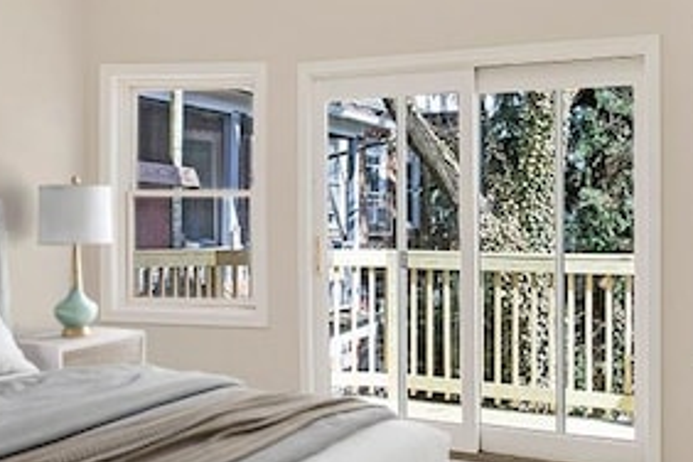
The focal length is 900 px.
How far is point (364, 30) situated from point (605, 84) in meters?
1.24

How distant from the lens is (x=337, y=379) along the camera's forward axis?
15.6 ft

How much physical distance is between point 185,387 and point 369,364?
1.71m

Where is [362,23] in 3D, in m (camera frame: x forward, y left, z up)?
(4.53, -0.08, 1.06)

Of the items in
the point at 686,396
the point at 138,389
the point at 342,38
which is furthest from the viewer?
the point at 342,38

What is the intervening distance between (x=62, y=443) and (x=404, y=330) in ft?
7.56

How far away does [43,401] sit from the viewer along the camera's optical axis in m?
2.92

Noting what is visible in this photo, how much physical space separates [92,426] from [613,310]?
2481 millimetres

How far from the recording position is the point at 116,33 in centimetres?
498

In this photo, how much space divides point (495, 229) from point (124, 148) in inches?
84.1

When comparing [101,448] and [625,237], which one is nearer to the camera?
[101,448]

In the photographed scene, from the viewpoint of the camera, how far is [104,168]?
5.02m

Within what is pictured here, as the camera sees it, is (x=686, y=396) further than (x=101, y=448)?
Yes

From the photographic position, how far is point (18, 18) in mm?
4573

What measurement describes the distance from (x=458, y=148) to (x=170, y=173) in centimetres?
168

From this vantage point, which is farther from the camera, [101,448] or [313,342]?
[313,342]

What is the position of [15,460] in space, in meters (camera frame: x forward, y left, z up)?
(2.35, 0.83, -0.57)

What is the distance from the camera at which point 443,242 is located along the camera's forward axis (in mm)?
4453

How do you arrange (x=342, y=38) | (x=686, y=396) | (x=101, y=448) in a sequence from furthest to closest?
(x=342, y=38), (x=686, y=396), (x=101, y=448)

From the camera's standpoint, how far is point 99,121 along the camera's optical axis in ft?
16.4

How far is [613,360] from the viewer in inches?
166

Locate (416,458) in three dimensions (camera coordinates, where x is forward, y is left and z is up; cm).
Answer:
(274, -21, -68)

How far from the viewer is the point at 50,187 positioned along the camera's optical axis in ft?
14.3
